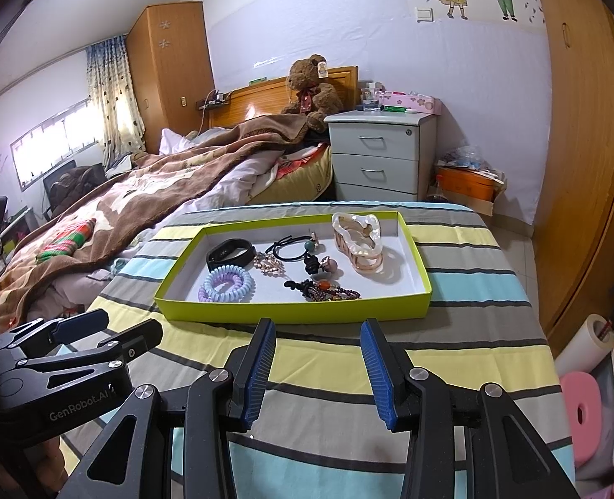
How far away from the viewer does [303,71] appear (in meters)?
1.063

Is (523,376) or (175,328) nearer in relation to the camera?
(523,376)

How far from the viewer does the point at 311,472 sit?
12.2cm

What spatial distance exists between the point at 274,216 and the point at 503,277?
34.6 centimetres

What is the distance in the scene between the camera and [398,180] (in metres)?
0.964

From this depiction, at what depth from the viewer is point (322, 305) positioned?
0.688 feet

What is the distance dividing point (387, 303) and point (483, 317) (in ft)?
0.338

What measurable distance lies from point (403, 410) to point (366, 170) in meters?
1.058

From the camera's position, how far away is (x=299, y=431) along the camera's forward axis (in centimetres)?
14.9

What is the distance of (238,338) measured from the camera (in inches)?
8.93

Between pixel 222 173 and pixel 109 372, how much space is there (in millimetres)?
840

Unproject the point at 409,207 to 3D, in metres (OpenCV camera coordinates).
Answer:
(0.165, -0.069, 0.389)

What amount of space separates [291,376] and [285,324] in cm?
5.5

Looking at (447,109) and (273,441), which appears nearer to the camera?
(273,441)

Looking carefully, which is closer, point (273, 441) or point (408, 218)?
point (273, 441)

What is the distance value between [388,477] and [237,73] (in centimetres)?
237.0

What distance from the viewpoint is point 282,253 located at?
32.7cm

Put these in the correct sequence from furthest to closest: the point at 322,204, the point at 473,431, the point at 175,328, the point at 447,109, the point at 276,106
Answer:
1. the point at 276,106
2. the point at 447,109
3. the point at 322,204
4. the point at 175,328
5. the point at 473,431

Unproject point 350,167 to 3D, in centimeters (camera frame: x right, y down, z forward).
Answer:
(18.5, -35.6, 106.0)

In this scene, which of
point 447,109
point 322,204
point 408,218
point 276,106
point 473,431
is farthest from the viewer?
point 276,106

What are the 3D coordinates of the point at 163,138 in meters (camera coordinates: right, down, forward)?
(-1.208, -0.938, 1.774)

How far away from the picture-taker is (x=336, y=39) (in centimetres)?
114.9

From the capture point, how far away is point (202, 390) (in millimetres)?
66
